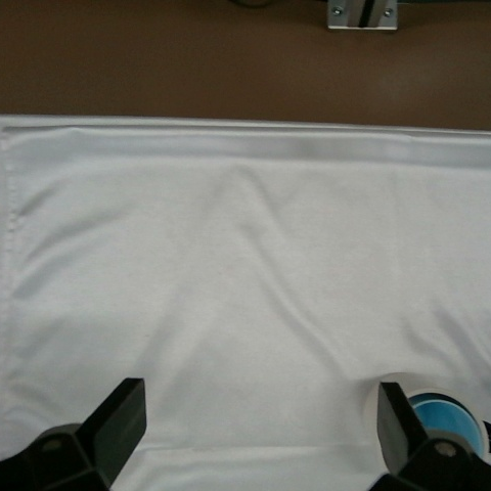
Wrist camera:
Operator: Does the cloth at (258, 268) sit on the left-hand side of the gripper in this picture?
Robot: yes
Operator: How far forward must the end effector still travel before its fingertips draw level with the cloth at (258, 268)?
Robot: Around 27.2 centimetres forward.
